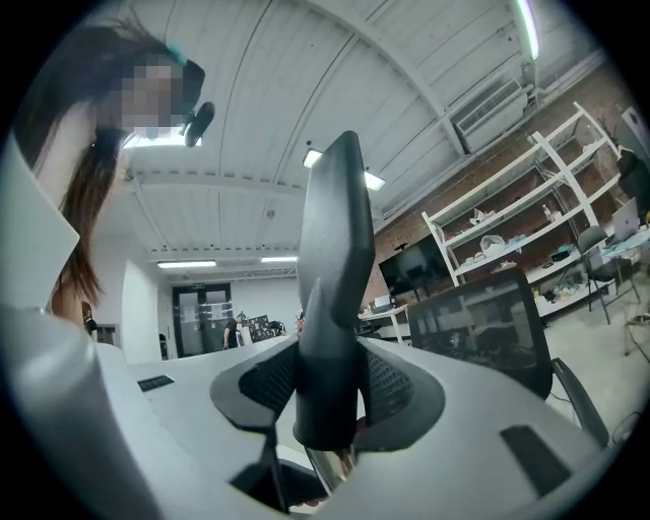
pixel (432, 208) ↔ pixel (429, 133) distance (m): 1.5
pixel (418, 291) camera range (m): 2.8
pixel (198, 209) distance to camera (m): 2.1
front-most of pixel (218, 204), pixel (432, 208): pixel (218, 204)
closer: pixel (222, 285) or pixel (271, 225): pixel (271, 225)
